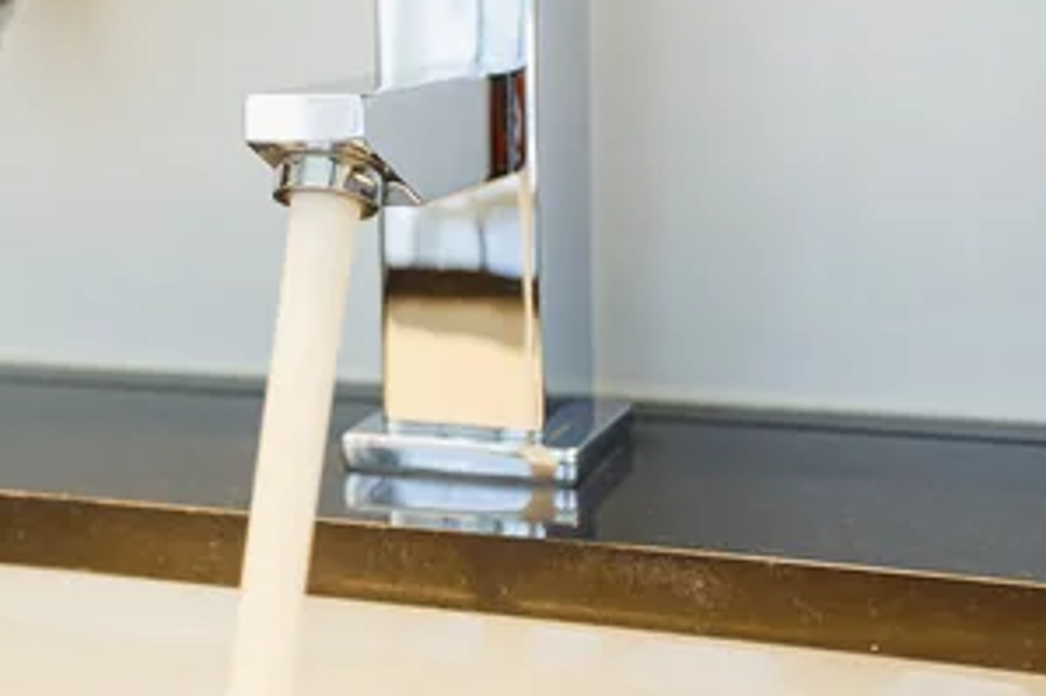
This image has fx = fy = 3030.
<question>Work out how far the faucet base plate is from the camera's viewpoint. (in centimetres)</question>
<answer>72.9 centimetres.</answer>
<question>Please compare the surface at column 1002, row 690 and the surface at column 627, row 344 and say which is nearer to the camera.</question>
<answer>Going with the surface at column 1002, row 690.</answer>
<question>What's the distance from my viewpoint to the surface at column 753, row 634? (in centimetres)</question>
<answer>65.3 centimetres from the camera.</answer>
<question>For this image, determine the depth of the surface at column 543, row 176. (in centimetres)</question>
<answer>Approximately 73.0 centimetres.</answer>
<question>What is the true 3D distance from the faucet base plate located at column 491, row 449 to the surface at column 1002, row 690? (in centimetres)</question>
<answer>Looks like 14.0 centimetres.</answer>
